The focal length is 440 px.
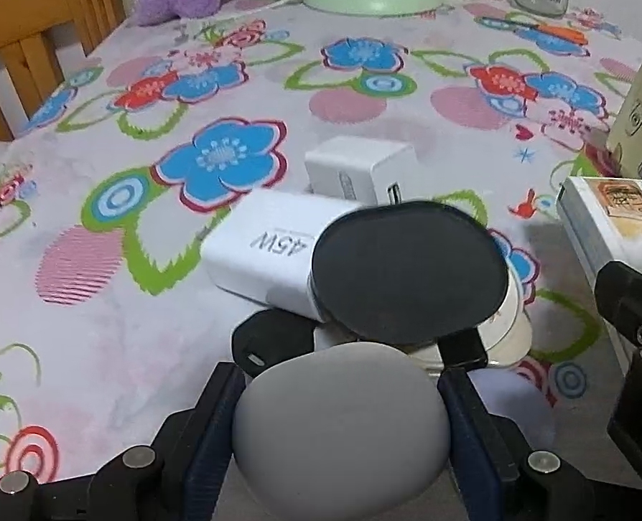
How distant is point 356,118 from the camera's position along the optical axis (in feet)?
0.92

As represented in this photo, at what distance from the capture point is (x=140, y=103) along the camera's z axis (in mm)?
326

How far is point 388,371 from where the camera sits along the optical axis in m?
0.10

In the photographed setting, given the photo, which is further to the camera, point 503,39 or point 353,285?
point 503,39

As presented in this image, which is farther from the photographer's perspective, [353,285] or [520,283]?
[520,283]

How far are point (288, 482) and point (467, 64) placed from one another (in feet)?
1.17

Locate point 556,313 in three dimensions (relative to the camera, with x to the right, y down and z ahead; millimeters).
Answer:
(101, 23, 171)

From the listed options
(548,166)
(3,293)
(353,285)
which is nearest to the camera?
(353,285)

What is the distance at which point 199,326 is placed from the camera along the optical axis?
0.593 feet

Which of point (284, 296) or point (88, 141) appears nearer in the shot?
point (284, 296)

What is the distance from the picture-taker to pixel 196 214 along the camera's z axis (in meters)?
0.23

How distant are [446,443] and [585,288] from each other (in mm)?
128

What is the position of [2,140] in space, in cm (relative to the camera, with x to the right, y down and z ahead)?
(-61.2, -22.8, 66.2)

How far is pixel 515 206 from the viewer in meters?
0.22

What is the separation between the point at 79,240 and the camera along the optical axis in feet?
0.73

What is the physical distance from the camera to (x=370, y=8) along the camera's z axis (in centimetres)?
43.3

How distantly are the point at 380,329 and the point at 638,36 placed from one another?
83.7cm

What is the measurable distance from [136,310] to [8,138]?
752mm

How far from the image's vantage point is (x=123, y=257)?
0.21m

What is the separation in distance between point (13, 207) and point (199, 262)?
16.8cm

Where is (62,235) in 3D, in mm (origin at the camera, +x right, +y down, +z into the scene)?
(-151, -15, 226)

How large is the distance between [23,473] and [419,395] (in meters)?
0.09

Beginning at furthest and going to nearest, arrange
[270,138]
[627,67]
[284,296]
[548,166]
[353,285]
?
[627,67]
[270,138]
[548,166]
[284,296]
[353,285]
